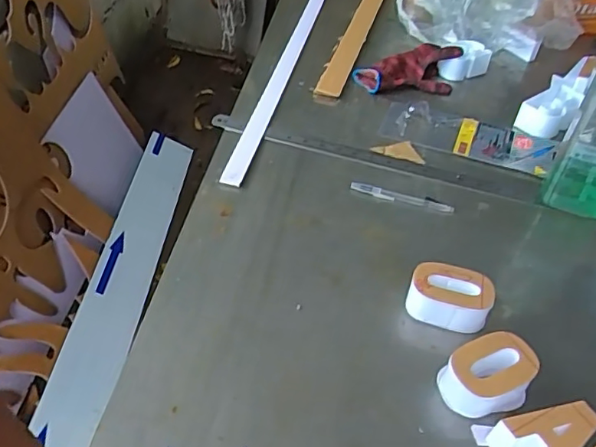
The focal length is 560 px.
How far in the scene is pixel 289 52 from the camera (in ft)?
3.322

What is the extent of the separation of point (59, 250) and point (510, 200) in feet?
3.775

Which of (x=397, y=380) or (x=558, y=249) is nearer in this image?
(x=397, y=380)

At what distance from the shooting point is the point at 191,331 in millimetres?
574

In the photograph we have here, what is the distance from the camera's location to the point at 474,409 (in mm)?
525

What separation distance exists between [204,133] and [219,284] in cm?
143.3

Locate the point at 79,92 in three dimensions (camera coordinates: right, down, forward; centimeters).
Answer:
(-65.4, -39.3, 166.3)

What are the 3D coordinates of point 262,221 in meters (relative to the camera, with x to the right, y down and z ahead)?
(-0.044, -0.002, 0.693)

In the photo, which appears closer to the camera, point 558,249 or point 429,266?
point 429,266

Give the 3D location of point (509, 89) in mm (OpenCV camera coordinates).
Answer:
(400, -255, 1054)

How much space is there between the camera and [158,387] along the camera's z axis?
0.523 meters

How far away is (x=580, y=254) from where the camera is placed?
721mm

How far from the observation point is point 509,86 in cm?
105.3

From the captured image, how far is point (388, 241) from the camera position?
0.688 meters

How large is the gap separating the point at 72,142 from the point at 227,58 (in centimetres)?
85.6

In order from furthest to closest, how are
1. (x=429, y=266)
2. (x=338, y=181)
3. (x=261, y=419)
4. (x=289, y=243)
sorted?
(x=338, y=181) > (x=289, y=243) > (x=429, y=266) > (x=261, y=419)

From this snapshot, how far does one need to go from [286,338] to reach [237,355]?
0.055 m

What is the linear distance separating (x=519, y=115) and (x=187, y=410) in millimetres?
664

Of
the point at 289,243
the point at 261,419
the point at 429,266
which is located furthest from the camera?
the point at 289,243

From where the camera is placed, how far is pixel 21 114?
1371 millimetres

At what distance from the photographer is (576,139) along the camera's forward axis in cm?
68.3

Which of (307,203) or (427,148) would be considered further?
(427,148)

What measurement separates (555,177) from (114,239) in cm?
119.6
